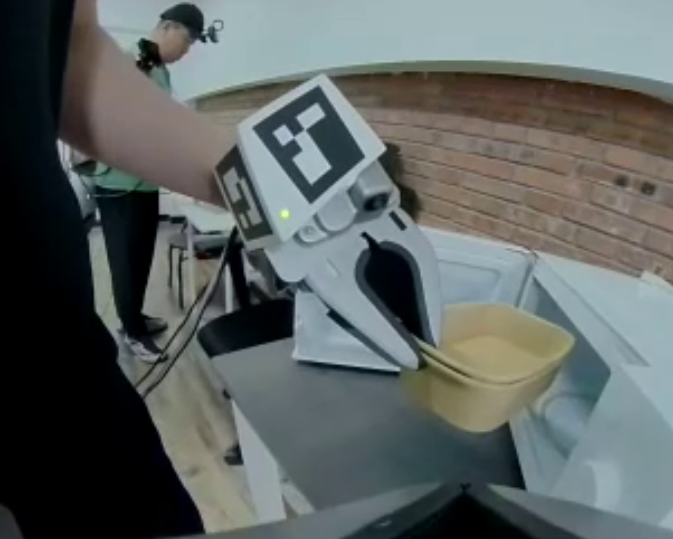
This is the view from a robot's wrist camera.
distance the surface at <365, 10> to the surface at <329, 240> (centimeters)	143.3
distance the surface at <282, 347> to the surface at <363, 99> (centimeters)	122.5
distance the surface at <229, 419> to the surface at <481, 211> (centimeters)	130.9
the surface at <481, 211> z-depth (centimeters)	100.8
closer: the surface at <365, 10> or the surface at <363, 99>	surface at <365, 10>
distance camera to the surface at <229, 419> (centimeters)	143.8
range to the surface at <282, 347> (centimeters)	63.0
